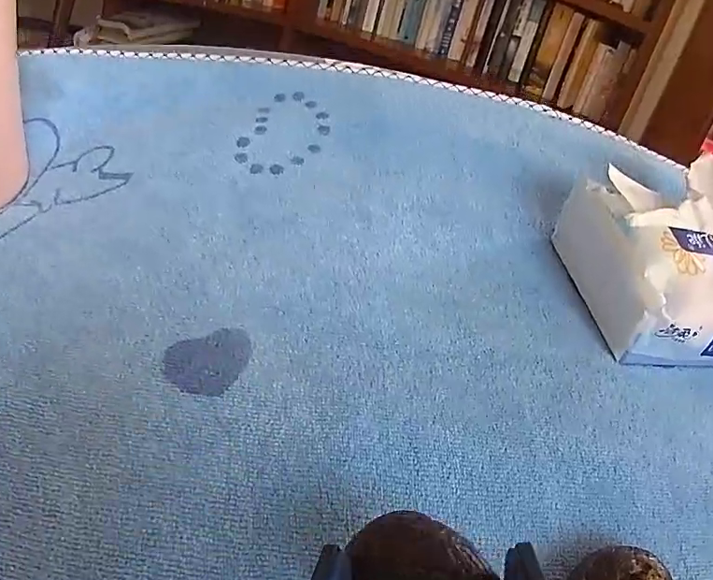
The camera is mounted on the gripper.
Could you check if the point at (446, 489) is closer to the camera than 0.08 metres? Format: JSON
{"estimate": false}

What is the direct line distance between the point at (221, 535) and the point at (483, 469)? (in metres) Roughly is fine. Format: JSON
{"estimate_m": 0.09}

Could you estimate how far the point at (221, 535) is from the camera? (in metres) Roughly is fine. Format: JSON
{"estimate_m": 0.15}

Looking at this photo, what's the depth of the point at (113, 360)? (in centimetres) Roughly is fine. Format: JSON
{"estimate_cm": 19}

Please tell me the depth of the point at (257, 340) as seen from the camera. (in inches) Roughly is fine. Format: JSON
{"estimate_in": 8}

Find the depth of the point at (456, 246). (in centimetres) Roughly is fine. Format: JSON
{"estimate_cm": 28}

